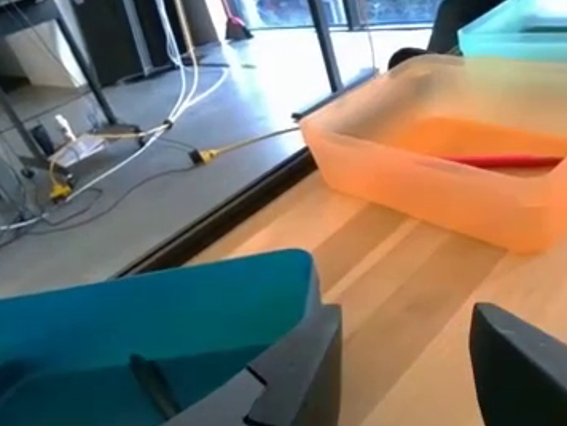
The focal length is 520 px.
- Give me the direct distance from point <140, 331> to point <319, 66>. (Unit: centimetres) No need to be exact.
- 393 cm
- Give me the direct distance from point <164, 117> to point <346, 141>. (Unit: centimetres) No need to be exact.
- 367 cm
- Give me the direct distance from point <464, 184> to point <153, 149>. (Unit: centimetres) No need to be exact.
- 338 cm
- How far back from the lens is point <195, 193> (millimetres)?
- 2768 mm
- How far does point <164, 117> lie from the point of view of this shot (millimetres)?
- 3954 mm
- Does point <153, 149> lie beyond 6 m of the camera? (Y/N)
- N
